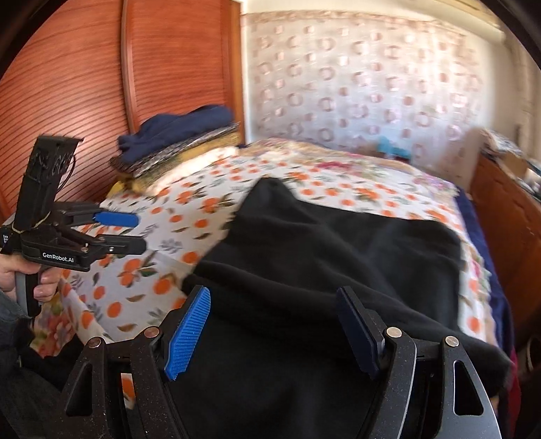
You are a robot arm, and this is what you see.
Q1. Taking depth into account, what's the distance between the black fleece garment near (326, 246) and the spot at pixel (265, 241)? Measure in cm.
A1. 5.9cm

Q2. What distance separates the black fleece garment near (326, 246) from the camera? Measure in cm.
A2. 18.9cm

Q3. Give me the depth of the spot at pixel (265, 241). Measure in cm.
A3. 20.9cm

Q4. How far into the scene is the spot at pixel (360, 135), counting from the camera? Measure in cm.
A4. 173.7cm

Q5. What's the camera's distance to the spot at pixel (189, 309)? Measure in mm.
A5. 84mm

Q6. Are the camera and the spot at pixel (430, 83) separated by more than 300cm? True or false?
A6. false

